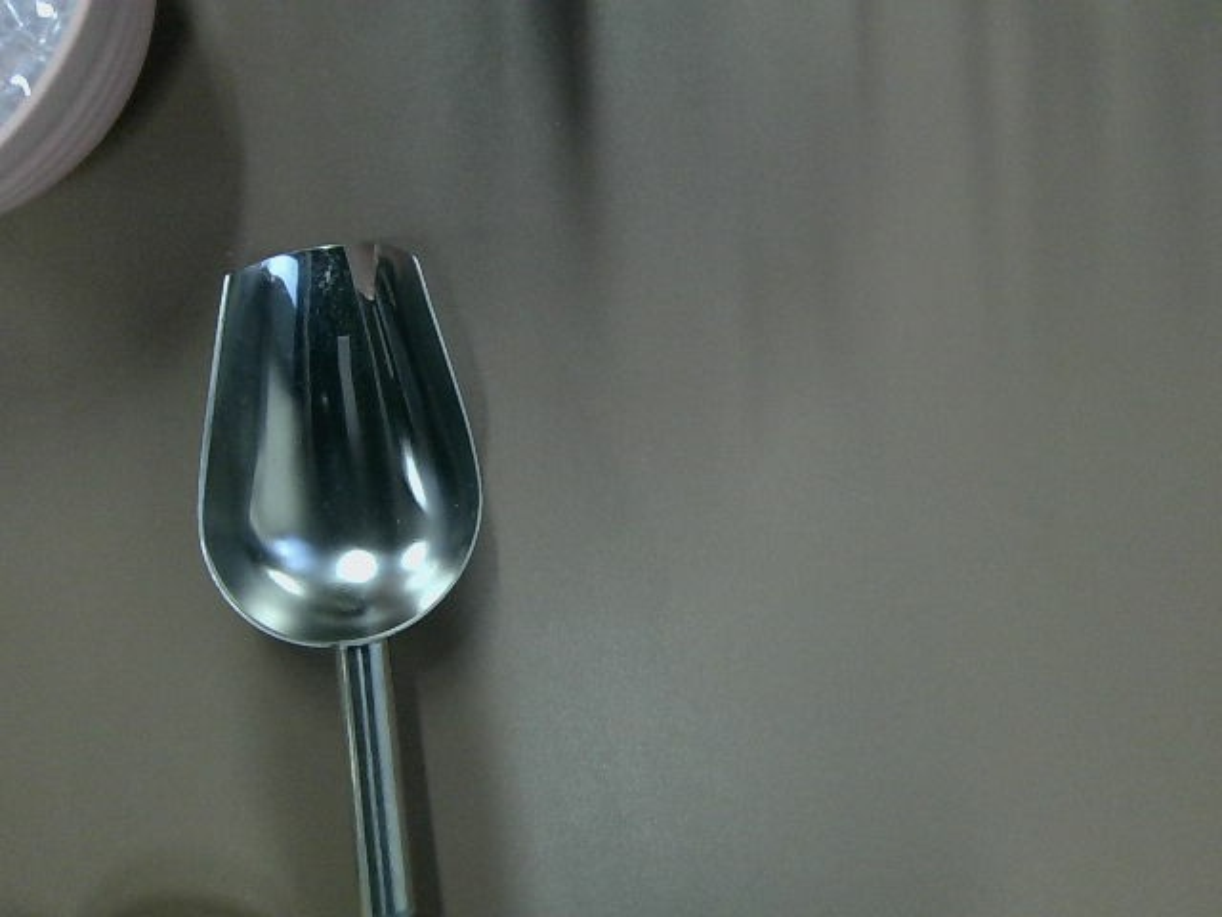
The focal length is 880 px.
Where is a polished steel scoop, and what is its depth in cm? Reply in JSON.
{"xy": [340, 472], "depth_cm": 31.8}
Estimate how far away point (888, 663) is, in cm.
35.7
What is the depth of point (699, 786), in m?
0.357
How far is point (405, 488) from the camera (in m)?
0.320
